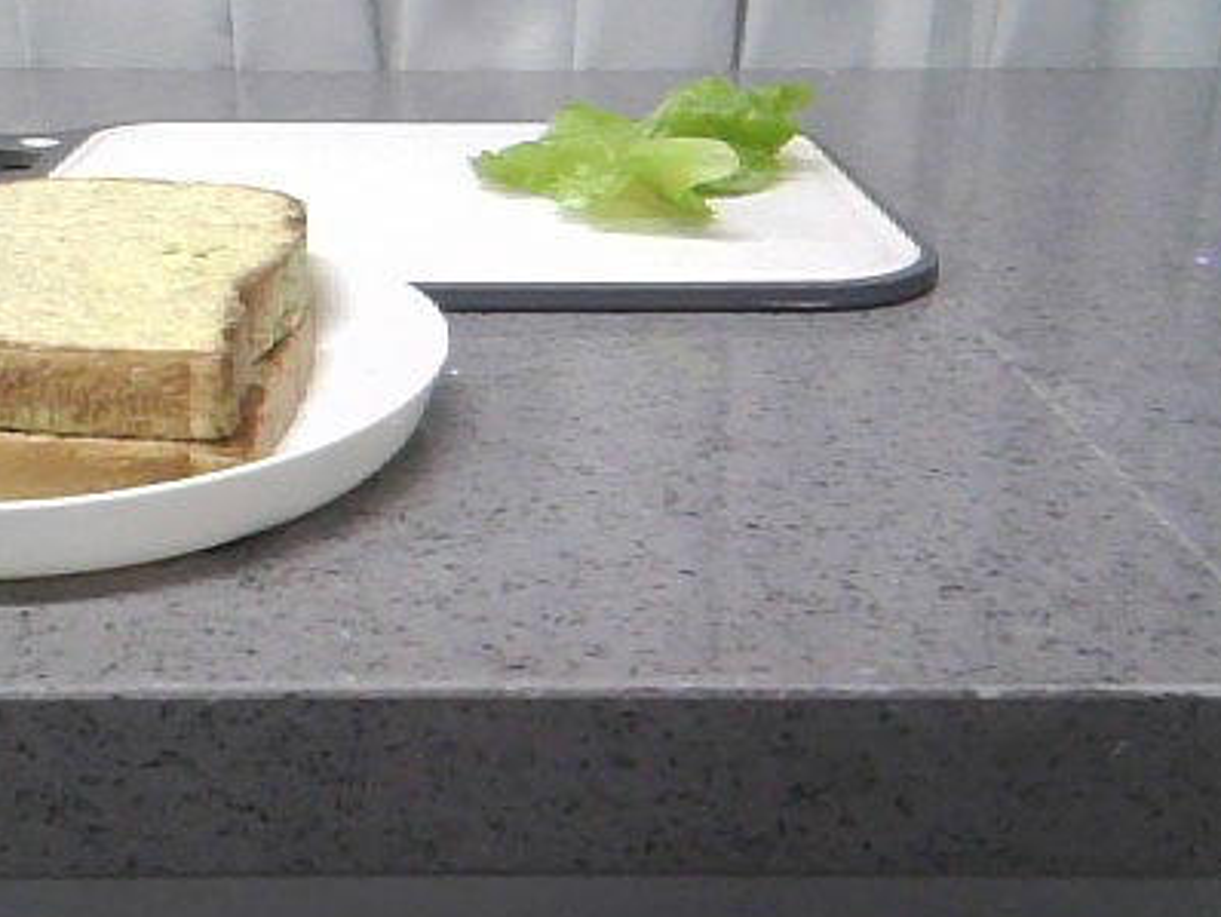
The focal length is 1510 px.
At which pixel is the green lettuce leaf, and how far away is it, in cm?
(667, 164), 48.4 cm
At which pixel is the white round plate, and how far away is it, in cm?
(378, 354), 39.8 cm
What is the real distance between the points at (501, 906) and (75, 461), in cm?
12.2
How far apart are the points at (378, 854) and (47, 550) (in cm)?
8.3
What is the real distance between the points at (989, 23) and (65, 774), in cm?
76.1
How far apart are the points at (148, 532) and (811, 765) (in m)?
0.13
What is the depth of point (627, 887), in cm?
30.0
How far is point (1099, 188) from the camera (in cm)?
90.4
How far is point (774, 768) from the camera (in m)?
0.26
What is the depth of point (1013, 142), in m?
0.86
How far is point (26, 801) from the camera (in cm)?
26.7
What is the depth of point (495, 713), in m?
0.26
